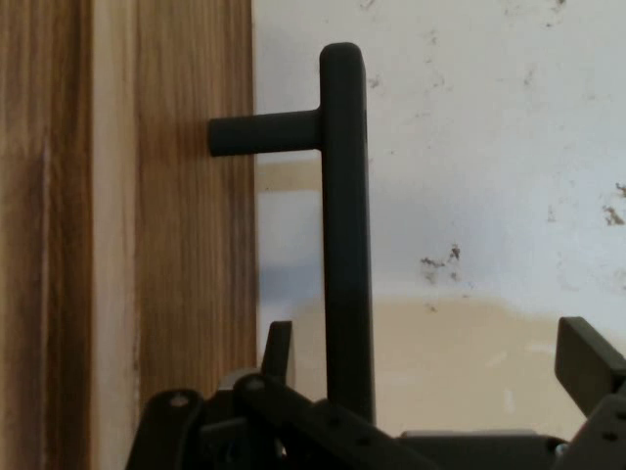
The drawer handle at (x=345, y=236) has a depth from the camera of 7.6 inches.
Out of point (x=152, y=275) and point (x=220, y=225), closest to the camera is point (x=152, y=275).
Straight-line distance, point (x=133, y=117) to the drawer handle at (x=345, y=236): 2.9 inches.
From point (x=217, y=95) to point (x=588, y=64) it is 6.1 inches.
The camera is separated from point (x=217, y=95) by 8.8 inches.
